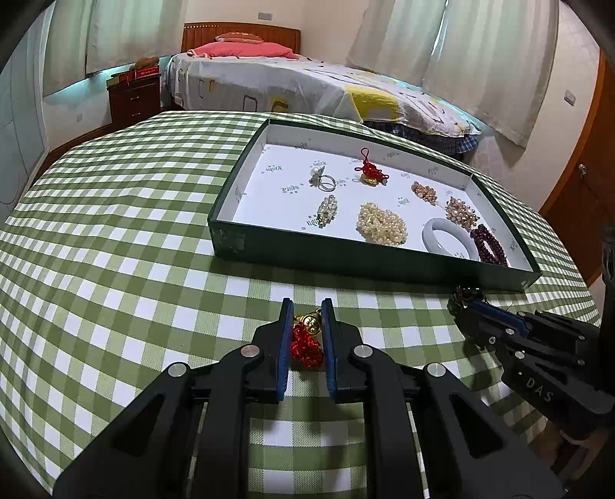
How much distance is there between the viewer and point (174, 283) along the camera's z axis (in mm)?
137

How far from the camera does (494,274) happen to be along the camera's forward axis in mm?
161

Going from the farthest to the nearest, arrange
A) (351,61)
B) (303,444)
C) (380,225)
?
(351,61) → (380,225) → (303,444)

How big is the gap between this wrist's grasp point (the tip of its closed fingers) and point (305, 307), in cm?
1.5

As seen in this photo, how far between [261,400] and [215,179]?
0.213 metres

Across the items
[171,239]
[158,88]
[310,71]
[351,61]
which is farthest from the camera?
[351,61]

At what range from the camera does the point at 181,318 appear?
123 millimetres

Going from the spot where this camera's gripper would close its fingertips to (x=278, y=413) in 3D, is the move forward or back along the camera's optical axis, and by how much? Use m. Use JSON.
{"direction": "back", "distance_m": 0.032}

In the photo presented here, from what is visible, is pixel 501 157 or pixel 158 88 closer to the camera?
pixel 501 157

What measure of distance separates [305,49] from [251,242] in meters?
2.976

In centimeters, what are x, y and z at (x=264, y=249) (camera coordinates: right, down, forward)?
(-2.7, 0.1, 14.7)

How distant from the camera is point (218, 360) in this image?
4.40 inches

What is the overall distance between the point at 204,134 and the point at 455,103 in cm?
175.4

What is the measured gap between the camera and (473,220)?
0.240 meters

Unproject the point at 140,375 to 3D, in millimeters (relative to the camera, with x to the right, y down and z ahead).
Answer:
(-93, 71, 92)

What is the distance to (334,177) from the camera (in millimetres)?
260

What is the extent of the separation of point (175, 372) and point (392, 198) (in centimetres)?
25.7

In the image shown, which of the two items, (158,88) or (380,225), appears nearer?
(380,225)

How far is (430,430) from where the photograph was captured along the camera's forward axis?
48mm

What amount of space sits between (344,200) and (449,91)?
1767 millimetres

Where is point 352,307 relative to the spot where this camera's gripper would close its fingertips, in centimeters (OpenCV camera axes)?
(3.0, 0.5, 2.0)

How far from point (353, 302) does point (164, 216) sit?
168mm

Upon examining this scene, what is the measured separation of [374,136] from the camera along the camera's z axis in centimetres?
45.2

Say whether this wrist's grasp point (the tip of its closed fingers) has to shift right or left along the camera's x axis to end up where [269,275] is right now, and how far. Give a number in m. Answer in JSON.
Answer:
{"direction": "left", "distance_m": 0.026}

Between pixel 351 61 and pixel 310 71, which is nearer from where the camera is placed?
pixel 310 71

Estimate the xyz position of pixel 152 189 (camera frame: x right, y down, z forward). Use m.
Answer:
(-0.157, -0.058, 0.196)

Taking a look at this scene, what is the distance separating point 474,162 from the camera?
54.05 inches
